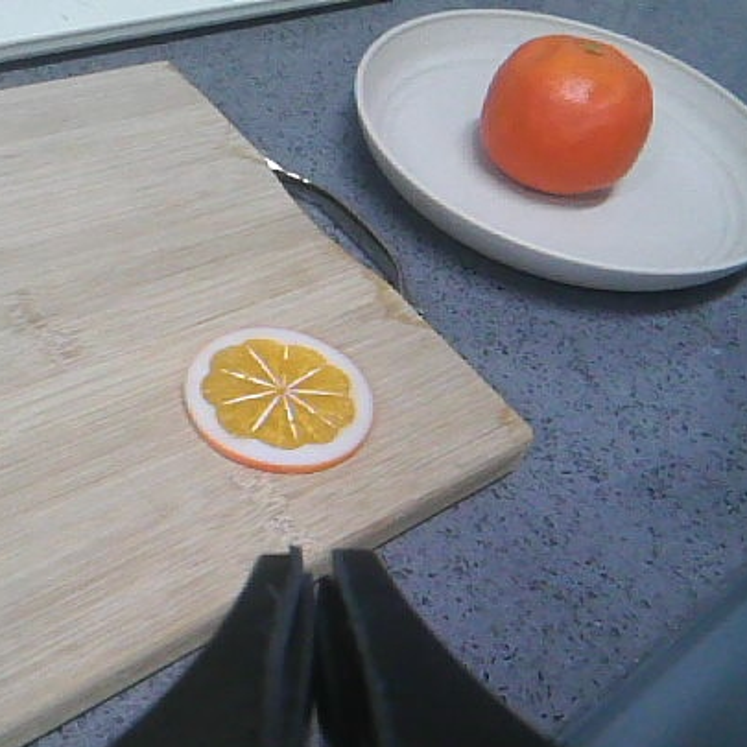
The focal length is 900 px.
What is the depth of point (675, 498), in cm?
30.3
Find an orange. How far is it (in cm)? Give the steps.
Pixel: (569, 100)
Opposite edges: (490, 89), (644, 140)
Size in pixels = √((644 - 490)² + (140 - 89)²) = 162 px
Actual size ≈ 6.8 cm
Distance = focal length · actual size / size in pixels = 900 · 6.8 / 162 = 37.8 cm
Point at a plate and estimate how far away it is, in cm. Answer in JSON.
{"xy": [709, 198], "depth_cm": 42.3}
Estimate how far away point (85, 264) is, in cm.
30.7
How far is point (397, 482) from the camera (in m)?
0.27
